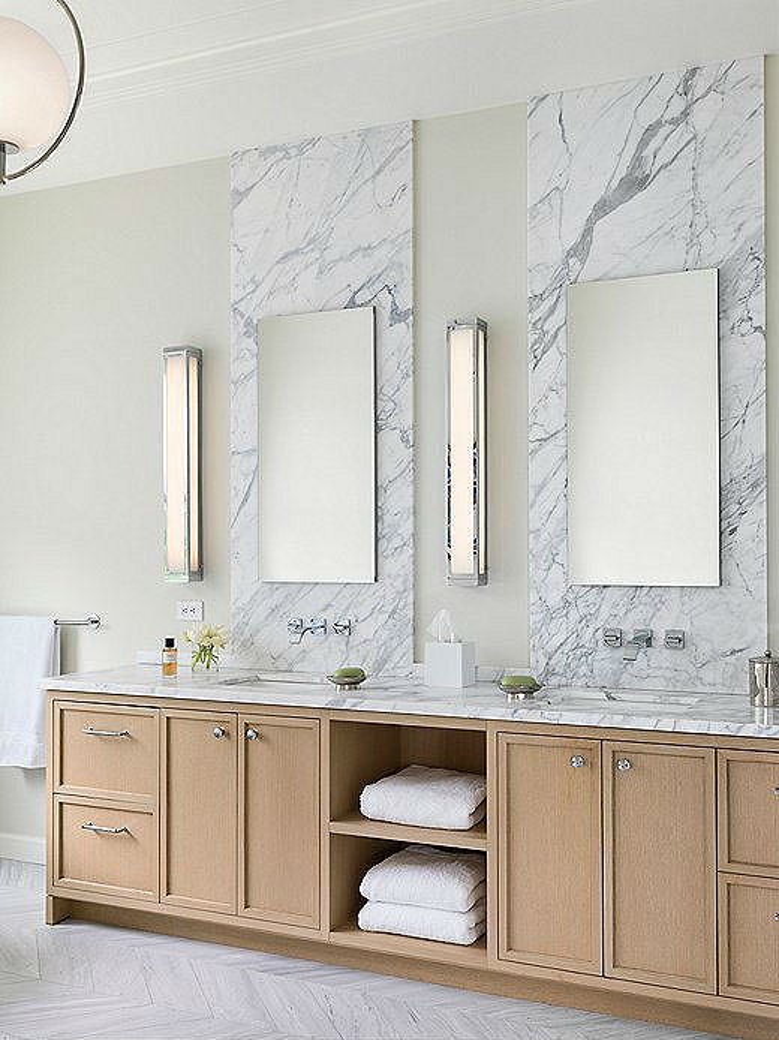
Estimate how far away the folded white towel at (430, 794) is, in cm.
336.9
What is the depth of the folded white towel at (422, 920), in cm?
330.7
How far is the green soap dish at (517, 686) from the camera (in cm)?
332.6
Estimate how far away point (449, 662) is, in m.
3.623
